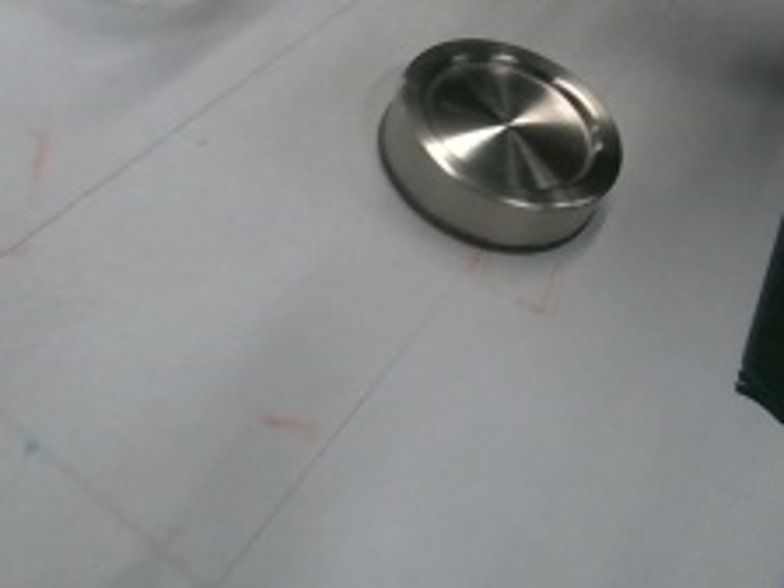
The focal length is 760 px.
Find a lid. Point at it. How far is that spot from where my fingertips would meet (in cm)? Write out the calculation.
Where the fingertips would meet: pixel (355, 261), depth: about 10.8 cm
Lid: pixel (505, 141), depth: about 22.6 cm
Ahead = object depth - fingertip depth = 22.6 - 10.8 = 11.8 cm
Right of the fingertips: about 5.0 cm
Down from the fingertips: about -4.1 cm
Straight-line distance = sqrt(ahead^2 + right^2 + down^2) = sqrt(11.8^2 + 5.0^2 + (-4.1)^2) = 13.5 cm
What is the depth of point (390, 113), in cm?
23.3
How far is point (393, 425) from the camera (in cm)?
18.8
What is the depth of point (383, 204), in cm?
22.6
